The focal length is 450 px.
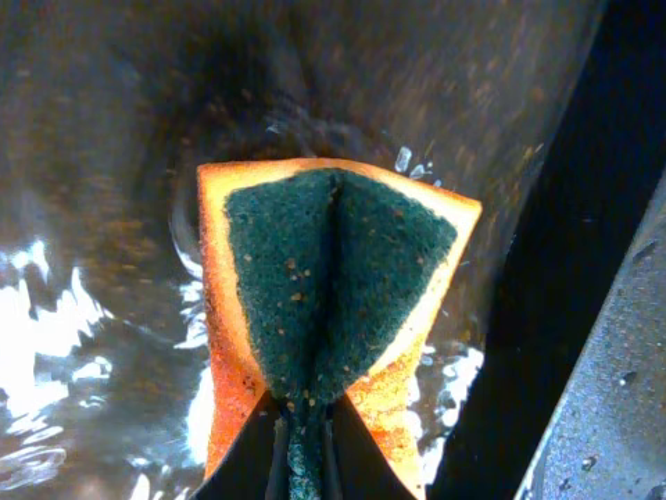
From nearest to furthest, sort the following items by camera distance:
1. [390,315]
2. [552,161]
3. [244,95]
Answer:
[390,315]
[244,95]
[552,161]

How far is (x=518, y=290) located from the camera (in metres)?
0.156

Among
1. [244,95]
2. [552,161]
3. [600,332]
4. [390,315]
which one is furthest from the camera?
[600,332]

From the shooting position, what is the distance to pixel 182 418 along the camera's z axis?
0.154m

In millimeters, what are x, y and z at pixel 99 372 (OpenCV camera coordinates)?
(-77, 40, 143)

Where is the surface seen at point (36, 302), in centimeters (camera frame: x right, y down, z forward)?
(-9.1, 1.6, 13.2)

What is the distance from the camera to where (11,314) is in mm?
131

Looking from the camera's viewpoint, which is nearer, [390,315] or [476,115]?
[390,315]

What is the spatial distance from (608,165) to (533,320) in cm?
5.2

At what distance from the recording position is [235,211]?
88 mm

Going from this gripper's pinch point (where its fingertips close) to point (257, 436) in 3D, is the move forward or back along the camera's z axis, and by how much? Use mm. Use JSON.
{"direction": "back", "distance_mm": 26}

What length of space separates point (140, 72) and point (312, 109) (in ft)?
0.158

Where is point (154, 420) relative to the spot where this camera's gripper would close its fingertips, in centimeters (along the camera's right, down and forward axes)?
(-5.5, 2.5, 5.7)

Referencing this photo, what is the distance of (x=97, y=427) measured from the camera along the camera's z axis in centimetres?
14.9

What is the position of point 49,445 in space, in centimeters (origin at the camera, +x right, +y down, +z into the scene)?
(-9.7, 6.7, 14.7)

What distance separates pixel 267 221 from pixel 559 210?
102 millimetres

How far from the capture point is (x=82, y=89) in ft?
0.384

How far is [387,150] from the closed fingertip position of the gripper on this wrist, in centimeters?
8.1

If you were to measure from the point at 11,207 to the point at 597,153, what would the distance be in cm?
17.0

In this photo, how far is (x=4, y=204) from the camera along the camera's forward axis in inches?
4.77

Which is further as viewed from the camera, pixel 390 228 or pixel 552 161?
pixel 552 161

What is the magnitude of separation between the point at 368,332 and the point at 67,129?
0.099m

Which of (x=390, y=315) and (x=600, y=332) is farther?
(x=600, y=332)

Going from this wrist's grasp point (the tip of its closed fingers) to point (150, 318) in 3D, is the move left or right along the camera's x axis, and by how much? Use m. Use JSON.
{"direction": "left", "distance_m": 0.051}

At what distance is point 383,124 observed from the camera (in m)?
0.136

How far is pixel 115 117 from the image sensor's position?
0.121 metres

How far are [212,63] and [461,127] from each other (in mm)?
76
